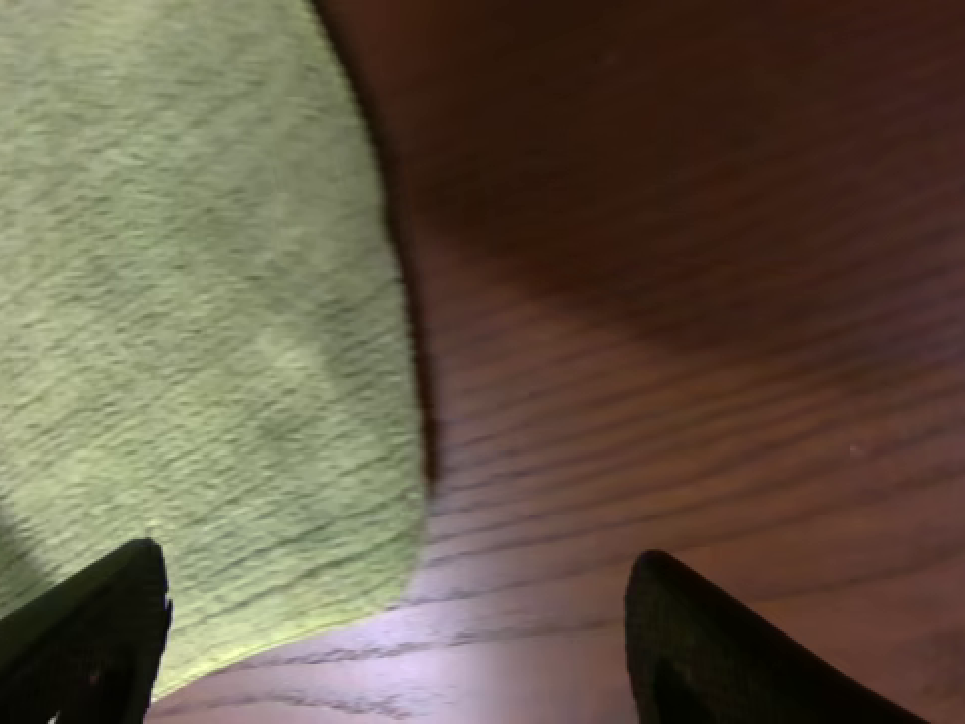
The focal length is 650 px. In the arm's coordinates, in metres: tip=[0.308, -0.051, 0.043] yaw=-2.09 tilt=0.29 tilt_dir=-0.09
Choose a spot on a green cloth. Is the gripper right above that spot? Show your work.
Green cloth: at (85, 358)
Where the gripper would land: (423, 478)
Gap right in the picture ≈ -0.080 m
Gap up in the picture ≈ 0.025 m
Picture right, in the arm's axes = (cos(yaw), sin(yaw)) = (cos(-2.09), sin(-2.09)) = (-0.496, -0.868)
Picture up, in the arm's axes = (-sin(yaw), cos(yaw)) = (0.868, -0.496)
Move = gap right × picture right + gap up × picture up = -0.080 × (-0.496, -0.868) + 0.025 × (0.868, -0.496) = (0.061, 0.057) m
Target = tip + move = (0.308, -0.051) + (0.061, 0.057) = (0.369, 0.006) m
Length of the move = √(0.061² + 0.057²) = 0.083 m
Lined up (within 0.02 m)? 0.083 ≥ 0.02, so no
